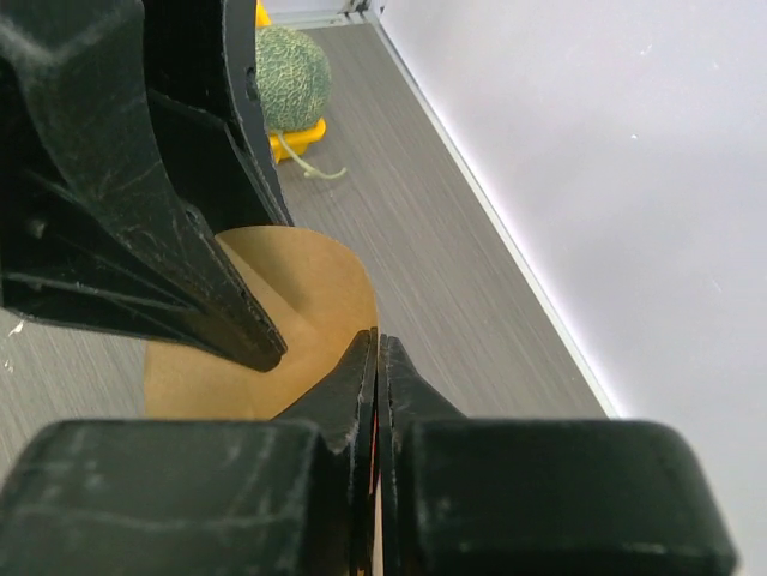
L/R offset to the green netted ball seen at (291,77) from the tips? No need to be exact.

That's 97mm left.

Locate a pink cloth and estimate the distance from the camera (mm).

I can't spot any pink cloth.

